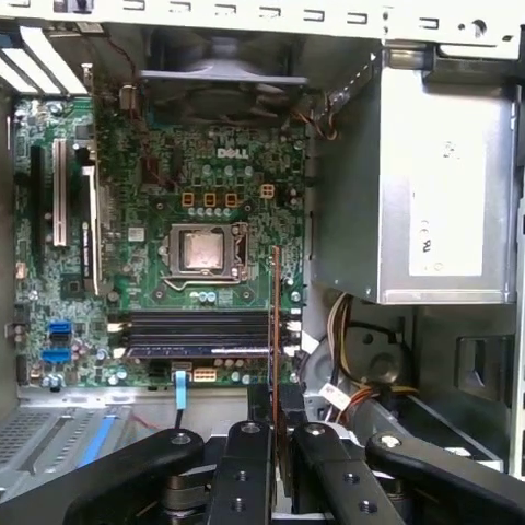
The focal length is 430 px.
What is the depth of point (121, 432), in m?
0.34
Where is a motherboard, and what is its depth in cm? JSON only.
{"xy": [151, 224], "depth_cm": 36.8}
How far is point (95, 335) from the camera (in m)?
0.37
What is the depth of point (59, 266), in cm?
36.3
